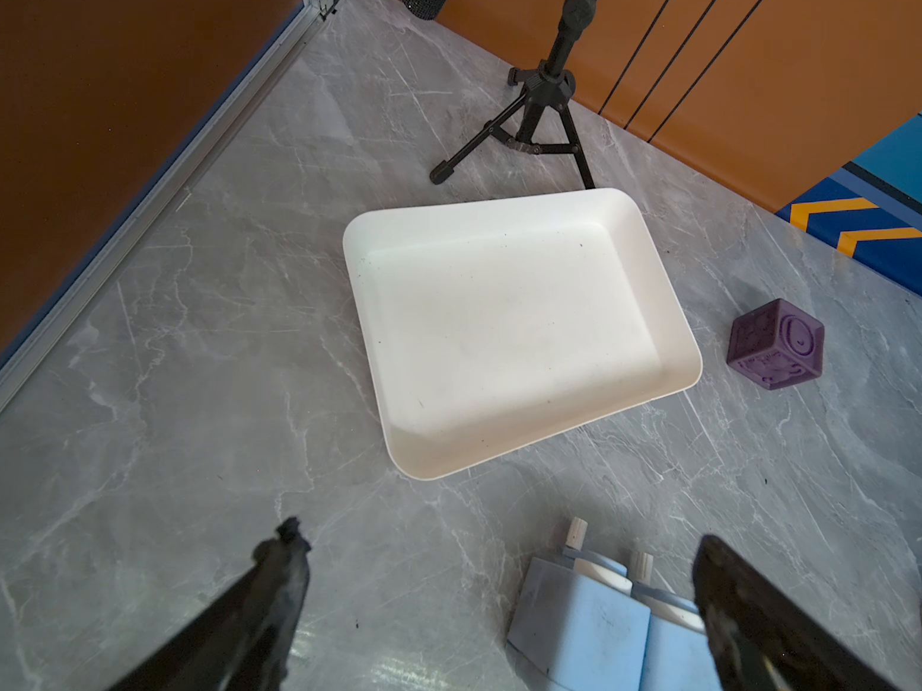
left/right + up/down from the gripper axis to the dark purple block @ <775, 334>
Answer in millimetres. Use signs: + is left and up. -250, -80
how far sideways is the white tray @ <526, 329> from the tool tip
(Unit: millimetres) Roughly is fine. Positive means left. -18
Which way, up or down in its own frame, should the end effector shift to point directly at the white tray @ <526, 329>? down
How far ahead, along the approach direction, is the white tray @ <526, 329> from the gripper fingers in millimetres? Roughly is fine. 252
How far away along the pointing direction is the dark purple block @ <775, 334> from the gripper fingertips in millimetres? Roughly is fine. 267
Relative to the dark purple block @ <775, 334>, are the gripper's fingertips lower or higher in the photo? lower
